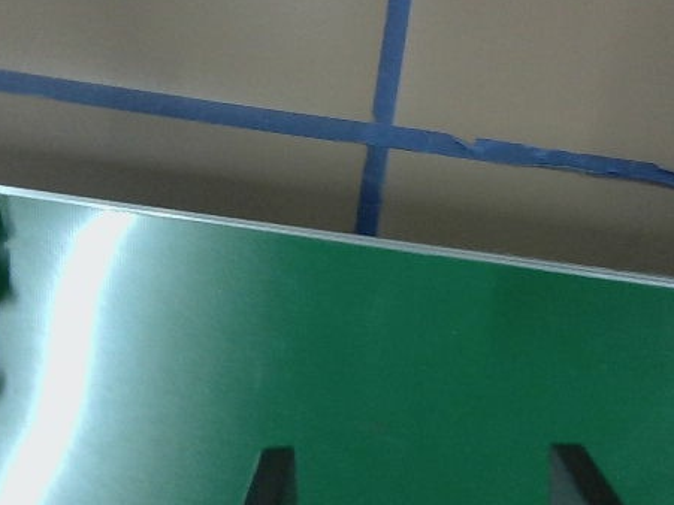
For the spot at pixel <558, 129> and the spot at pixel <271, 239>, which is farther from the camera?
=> spot at pixel <558, 129>
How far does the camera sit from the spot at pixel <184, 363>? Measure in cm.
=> 25.3
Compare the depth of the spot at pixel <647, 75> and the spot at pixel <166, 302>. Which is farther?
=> spot at pixel <647, 75>
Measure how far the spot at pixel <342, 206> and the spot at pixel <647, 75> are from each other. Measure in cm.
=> 14.3
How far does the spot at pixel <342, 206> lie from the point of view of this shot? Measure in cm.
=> 31.0
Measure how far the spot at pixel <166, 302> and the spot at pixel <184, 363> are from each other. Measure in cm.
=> 2.3
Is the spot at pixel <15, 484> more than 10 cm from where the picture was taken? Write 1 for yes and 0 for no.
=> 1
